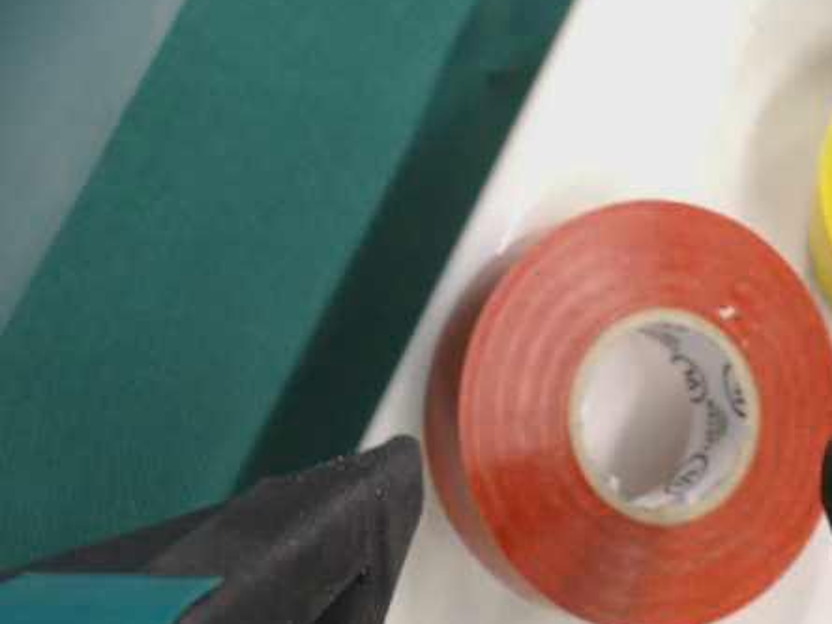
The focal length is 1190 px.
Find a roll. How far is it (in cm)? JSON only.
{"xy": [660, 274], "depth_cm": 20.1}
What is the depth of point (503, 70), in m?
0.26
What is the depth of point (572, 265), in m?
0.20
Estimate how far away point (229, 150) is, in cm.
26.0
